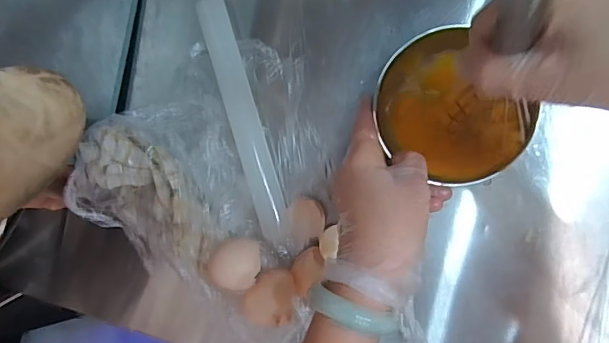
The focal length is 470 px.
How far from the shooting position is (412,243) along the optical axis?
0.30m

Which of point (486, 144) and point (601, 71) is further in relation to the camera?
point (486, 144)

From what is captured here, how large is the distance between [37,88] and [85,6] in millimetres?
153

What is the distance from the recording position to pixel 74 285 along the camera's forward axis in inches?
21.81

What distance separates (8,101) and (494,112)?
0.31 m

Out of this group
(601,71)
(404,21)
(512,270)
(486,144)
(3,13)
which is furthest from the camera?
(512,270)

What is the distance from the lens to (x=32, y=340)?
1.914 feet

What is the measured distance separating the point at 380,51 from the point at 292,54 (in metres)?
0.08

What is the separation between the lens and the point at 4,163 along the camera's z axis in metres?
0.21

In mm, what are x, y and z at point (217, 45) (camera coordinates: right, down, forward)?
(-77, -110, 410)

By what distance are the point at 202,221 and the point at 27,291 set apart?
23.7 centimetres

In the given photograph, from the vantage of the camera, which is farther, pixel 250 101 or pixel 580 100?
pixel 250 101

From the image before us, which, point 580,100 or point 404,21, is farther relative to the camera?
point 404,21

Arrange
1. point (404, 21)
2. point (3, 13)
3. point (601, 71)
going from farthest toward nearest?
point (404, 21) → point (3, 13) → point (601, 71)

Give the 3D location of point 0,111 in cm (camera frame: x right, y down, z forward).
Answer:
(-13.8, -2.7, 20.5)

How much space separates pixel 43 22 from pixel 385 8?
269 mm

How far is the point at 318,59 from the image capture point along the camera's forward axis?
424mm

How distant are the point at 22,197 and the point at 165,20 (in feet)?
0.97

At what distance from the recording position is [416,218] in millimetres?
306

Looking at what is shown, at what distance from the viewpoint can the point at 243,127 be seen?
41.2 cm

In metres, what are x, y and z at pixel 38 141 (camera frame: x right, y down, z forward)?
(-0.130, -0.015, 0.222)

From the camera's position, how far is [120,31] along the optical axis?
40.8 centimetres

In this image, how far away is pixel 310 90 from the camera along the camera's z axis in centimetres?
42.4
